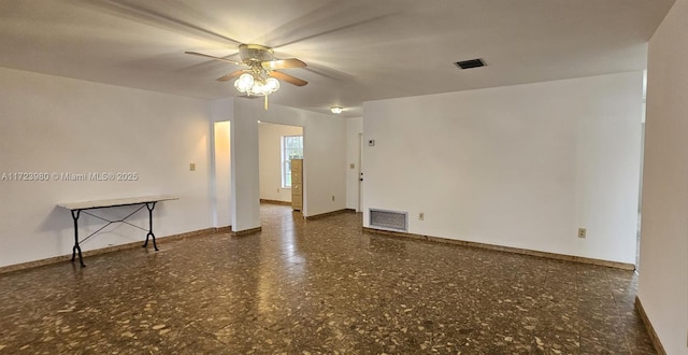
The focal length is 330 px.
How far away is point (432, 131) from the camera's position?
5.20 m

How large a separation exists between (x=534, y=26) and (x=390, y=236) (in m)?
3.79

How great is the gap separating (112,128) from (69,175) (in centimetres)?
80

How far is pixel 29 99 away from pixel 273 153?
19.5 feet

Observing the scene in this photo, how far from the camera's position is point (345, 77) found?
4.09 metres

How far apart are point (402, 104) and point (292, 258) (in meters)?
2.98

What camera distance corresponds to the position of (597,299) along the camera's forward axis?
3.07 meters

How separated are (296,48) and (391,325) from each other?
247 cm

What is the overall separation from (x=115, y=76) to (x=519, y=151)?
17.2 ft

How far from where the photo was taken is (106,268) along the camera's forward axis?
155 inches

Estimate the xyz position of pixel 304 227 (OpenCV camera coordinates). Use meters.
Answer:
(-0.74, 0.94, 6.30)

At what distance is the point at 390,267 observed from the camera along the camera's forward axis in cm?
393

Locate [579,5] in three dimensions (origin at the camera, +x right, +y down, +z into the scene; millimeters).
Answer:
(1557, -1132, 2203)

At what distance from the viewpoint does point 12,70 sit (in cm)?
377

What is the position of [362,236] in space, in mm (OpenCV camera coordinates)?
(315, 980, 5582)

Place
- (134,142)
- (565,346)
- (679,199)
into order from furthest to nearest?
1. (134,142)
2. (565,346)
3. (679,199)

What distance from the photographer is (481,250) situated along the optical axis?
473 centimetres

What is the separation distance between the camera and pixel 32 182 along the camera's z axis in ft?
13.0

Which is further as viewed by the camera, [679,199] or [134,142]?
[134,142]

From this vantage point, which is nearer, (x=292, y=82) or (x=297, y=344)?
(x=297, y=344)

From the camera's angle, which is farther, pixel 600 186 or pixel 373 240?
pixel 373 240

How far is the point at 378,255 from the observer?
4.42 metres

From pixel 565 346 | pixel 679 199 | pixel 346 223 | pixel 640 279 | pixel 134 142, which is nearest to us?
pixel 679 199
